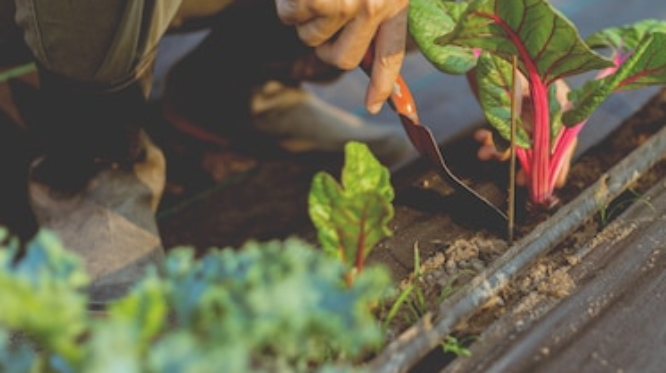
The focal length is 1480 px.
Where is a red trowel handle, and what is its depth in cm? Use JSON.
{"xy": [397, 93], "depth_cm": 134.4}
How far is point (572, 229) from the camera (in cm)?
135.8
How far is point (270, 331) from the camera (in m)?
0.953
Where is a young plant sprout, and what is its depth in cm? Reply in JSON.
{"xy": [550, 65], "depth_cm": 128.2}
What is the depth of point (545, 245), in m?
1.324
